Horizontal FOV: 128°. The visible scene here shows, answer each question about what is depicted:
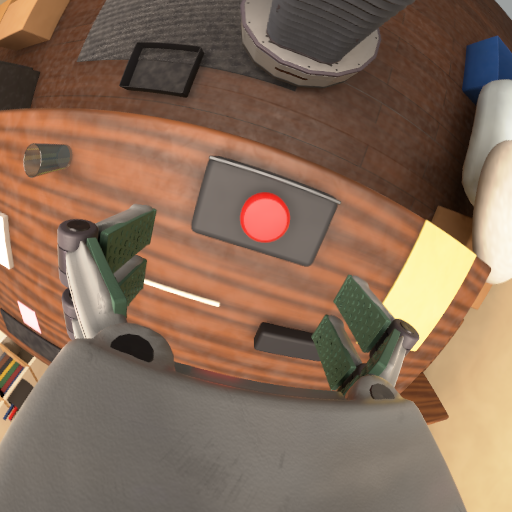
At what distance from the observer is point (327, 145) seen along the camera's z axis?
3.241 ft

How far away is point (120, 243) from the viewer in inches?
3.14

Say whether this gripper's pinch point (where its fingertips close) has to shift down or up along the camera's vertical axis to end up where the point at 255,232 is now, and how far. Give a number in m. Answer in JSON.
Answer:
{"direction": "up", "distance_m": 0.046}

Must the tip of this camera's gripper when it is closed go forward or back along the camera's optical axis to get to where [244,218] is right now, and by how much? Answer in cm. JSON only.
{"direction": "forward", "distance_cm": 16.5}

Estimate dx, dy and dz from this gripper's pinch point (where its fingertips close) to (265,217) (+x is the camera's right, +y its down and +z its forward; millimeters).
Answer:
(19, -64, 163)

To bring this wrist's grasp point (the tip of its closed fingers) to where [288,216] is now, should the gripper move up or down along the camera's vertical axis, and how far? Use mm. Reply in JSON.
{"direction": "up", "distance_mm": 67}

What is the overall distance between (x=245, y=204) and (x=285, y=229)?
62mm

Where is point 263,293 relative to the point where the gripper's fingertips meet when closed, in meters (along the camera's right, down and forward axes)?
(0.021, 0.056, 0.301)

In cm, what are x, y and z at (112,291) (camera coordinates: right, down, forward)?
(-3.4, 0.8, 4.6)

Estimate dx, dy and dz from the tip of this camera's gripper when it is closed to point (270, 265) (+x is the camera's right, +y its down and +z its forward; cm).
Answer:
(3.3, 0.2, 27.8)

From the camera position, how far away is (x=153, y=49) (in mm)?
746

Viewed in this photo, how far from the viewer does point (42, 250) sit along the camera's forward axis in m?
0.389

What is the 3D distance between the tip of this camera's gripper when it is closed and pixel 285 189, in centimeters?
21.2

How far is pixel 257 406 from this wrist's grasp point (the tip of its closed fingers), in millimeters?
97

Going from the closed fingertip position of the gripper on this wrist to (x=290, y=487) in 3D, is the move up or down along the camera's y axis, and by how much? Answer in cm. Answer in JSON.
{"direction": "down", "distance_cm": 1.6}

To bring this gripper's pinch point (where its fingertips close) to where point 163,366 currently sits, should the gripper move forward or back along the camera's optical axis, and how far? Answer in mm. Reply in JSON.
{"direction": "back", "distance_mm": 94}

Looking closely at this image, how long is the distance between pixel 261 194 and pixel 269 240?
0.203 ft

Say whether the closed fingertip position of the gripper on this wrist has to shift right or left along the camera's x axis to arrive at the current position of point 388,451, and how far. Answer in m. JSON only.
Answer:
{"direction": "right", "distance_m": 0.031}

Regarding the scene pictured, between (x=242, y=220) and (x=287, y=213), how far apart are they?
59 mm

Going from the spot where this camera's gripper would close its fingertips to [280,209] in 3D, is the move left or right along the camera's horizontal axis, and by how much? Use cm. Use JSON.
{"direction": "right", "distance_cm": 3.8}
